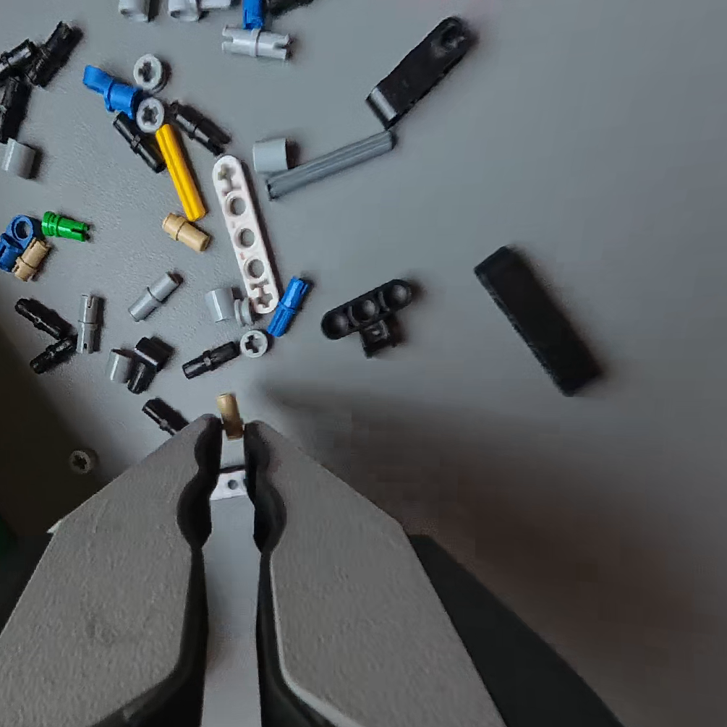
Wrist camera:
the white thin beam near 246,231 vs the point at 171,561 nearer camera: point at 171,561
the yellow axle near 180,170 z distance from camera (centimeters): 15.6
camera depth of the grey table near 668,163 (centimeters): 15.9
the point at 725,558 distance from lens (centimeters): 16.7
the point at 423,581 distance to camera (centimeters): 8.6
